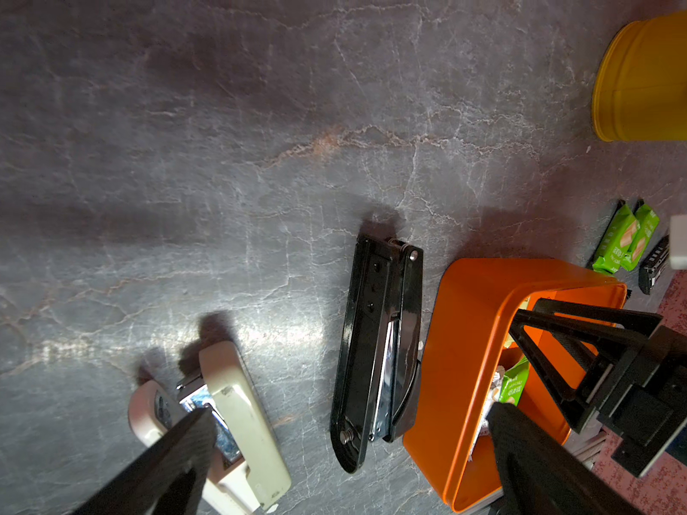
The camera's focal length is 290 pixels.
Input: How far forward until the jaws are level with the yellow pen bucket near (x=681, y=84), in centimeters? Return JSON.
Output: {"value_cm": 17.4}
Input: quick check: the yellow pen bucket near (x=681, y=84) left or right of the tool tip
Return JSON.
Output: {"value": "right"}
